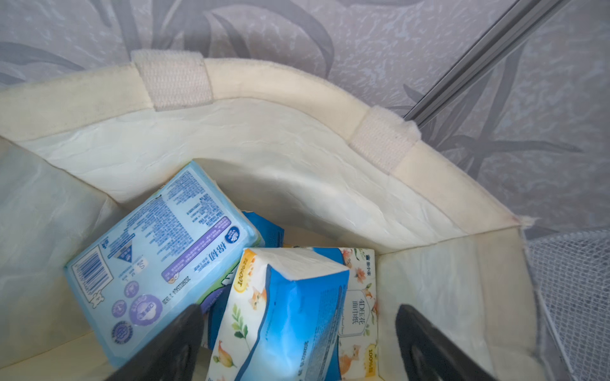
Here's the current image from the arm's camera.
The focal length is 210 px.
If the arm reached for the image centre instead of the barcoded tissue pack near (x=157, y=265), which way would it be off from the barcoded tissue pack near (x=157, y=265), right or left? Right
To slip past the barcoded tissue pack near (x=157, y=265) without contact, should the gripper travel along the right or left part of the frame? Right
